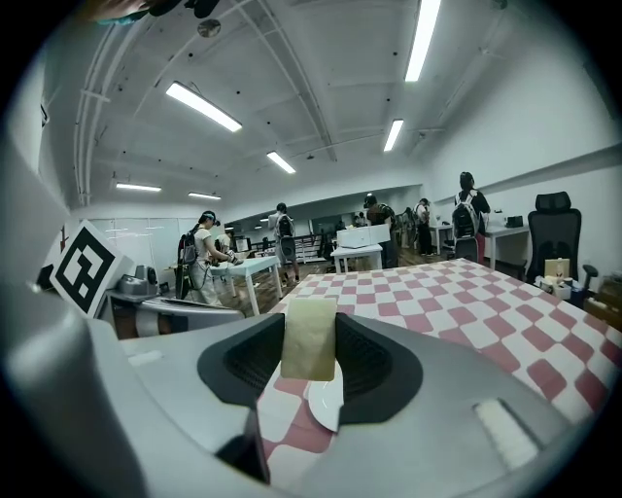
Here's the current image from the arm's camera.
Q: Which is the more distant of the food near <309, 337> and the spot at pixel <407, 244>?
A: the spot at pixel <407, 244>
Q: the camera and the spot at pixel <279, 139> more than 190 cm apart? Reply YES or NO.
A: YES
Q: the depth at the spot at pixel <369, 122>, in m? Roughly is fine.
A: 2.69 m
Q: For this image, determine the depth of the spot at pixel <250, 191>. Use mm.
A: 5257 mm
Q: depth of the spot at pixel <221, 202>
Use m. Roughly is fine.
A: 5.72 m
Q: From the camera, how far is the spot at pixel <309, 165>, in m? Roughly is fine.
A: 4.58 m
